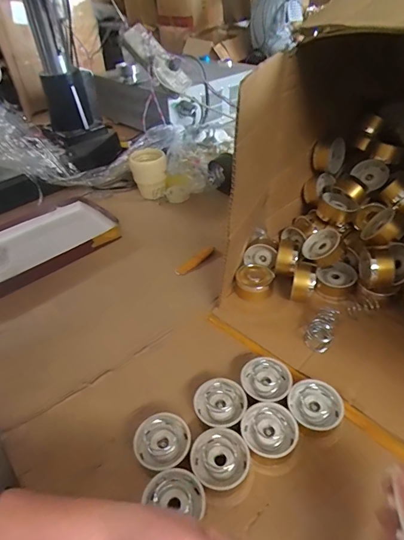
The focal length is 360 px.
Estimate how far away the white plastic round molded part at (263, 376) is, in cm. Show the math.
Endpoints: (239, 378), (292, 379)
Physical size ≈ 7.2 cm
Apparent size = √((292 − 239)² + (379 − 378)²) = 53 px
Distance from the camera = focal length × physical size ÷ apparent size = 360 × 7.2 ÷ 53 = 48.9 cm
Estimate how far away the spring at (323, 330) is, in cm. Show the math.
Endpoints: (329, 308), (313, 351)
Physical size ≈ 7.1 cm
Apparent size = √((329 − 313)² + (351 − 308)²) = 46 px
Distance from the camera = focal length × physical size ÷ apparent size = 360 × 7.1 ÷ 46 = 55.6 cm
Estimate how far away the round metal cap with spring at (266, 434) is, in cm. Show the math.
Endpoints: (240, 429), (298, 429)
Physical size ≈ 7.2 cm
Apparent size = 298 − 240 = 58 px
Distance from the camera = focal length × physical size ÷ apparent size = 360 × 7.2 ÷ 58 = 44.7 cm
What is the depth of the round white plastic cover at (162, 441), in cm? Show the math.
Endpoints: (161, 412), (161, 471)
Physical size ≈ 7.3 cm
Apparent size = 471 − 412 = 59 px
Distance from the camera = focal length × physical size ÷ apparent size = 360 × 7.3 ÷ 59 = 44.5 cm
